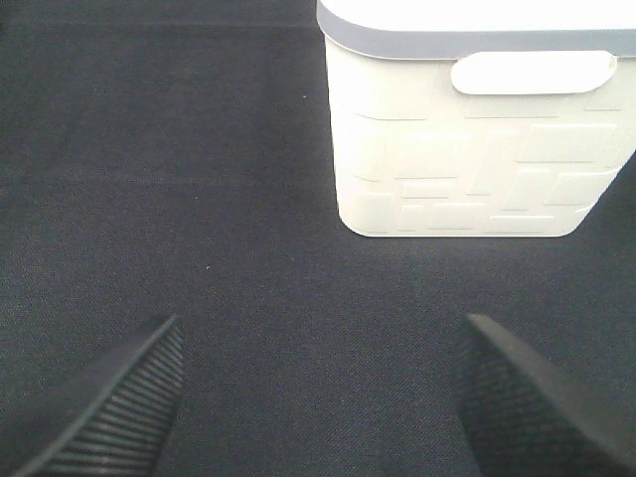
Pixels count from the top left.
- How far into the scene is pixel x=547, y=268, counting from the camera, in centimetres? Say it as you would aloud.
- forty-two centimetres
- Find the white bin and give the pixel.
- x=467, y=148
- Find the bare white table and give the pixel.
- not in view
